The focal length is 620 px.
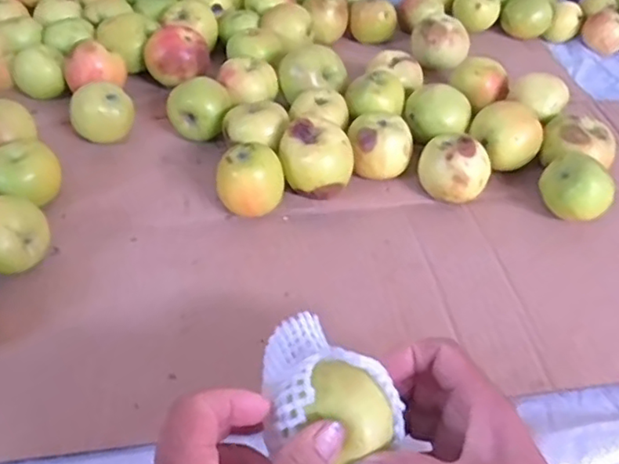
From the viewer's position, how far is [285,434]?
30.9 cm

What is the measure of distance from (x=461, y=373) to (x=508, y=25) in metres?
0.644

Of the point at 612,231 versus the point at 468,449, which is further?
the point at 612,231

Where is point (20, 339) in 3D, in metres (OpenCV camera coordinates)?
(-0.213, 0.079, 0.459)

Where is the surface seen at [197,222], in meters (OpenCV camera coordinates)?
(-0.100, -0.008, 0.556)

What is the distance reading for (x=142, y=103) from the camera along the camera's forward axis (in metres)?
0.680

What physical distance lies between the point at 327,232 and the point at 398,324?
11.3 centimetres

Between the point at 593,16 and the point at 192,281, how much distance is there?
0.665 meters

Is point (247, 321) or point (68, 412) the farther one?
point (247, 321)

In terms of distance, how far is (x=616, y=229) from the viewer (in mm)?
578

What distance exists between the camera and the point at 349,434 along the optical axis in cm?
31.1

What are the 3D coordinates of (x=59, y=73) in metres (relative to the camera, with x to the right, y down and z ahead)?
(-0.264, -0.168, 0.656)

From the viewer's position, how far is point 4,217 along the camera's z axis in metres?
0.467

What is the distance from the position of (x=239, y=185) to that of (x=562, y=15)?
1.805 ft

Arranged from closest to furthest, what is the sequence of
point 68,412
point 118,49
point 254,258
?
point 68,412, point 254,258, point 118,49

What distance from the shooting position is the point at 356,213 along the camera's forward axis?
1.897ft

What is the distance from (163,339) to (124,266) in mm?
84

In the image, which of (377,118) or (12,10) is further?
(12,10)

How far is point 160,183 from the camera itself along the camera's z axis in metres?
0.596

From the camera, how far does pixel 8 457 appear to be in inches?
15.72

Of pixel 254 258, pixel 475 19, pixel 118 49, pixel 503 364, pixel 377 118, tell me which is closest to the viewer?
pixel 503 364

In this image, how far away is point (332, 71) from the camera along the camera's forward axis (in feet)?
2.163

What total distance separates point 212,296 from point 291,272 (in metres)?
0.068
